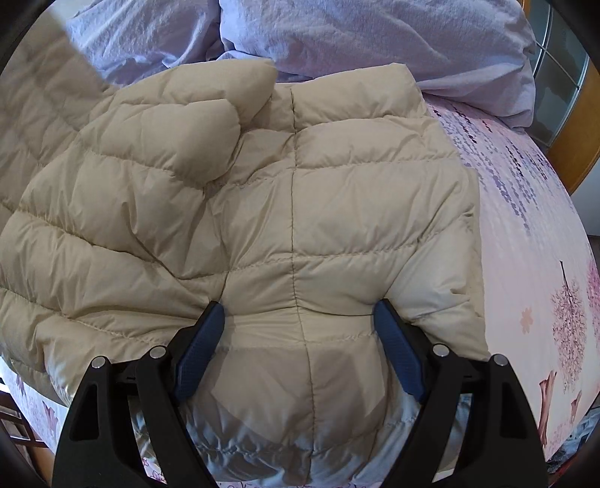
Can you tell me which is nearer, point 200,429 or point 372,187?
point 200,429

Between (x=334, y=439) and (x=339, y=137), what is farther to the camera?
(x=339, y=137)

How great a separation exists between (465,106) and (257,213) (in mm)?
429

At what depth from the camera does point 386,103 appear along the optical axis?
138mm

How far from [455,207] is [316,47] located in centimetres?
27.7

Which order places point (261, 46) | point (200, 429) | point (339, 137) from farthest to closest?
point (261, 46) > point (339, 137) > point (200, 429)

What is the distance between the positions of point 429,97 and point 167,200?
39.2 centimetres

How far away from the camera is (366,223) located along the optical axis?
10.6 cm

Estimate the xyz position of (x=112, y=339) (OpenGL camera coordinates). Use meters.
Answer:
(-0.093, -0.048, -0.079)

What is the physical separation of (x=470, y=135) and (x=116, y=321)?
1.329 feet

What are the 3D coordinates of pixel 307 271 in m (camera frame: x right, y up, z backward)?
(0.004, -0.013, -0.108)

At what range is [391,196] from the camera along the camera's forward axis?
0.357 feet

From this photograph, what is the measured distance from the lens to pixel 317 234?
0.110 meters

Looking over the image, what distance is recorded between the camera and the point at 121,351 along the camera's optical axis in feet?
0.256

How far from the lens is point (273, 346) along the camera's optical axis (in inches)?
3.95

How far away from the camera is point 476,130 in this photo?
0.782 feet

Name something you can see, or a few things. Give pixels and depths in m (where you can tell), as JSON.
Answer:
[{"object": "blurred beige sleeve", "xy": [41, 98]}, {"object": "pink floral sheet", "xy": [540, 240]}, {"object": "beige quilted puffer jacket", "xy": [300, 210], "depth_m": 0.116}]

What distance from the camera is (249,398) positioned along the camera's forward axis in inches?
3.29
